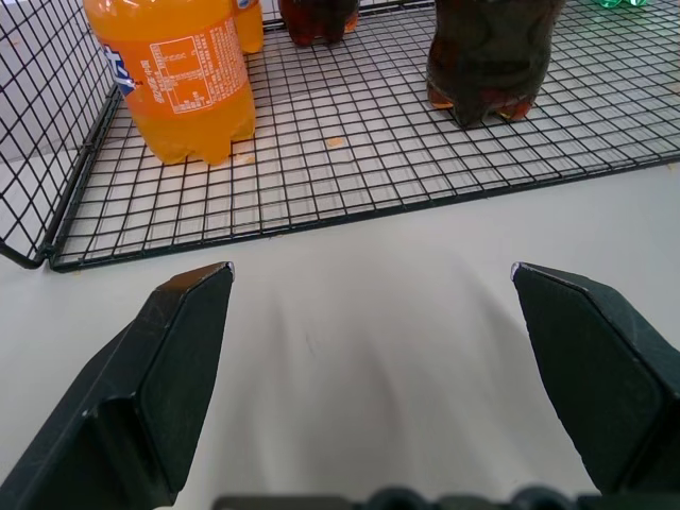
Guess how far the surface at x=167, y=261 is from the lens. Answer in inches. Round it. Return JSON.
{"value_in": 7}
Looking at this photo, is the cola bottle located at x=494, y=54 farther from the camera than the surface at x=329, y=470? Return JSON.
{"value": true}
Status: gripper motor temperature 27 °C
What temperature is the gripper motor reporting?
The gripper motor is at 27 °C.
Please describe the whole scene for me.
A black wire mesh rack sits on a plain white surface, holding bottles with orange and dark brown drinks, and a bit of something green shows at the top right. In the foreground, two dark gripper fingers are spread apart with nothing between them.
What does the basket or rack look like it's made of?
It looks like it's made of black metal wire.
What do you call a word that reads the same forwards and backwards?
A palindrome.
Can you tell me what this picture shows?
It shows bottles of orange and dark brown drinks standing in a black wire basket on a white surface, with two dark gripper fingers in front.
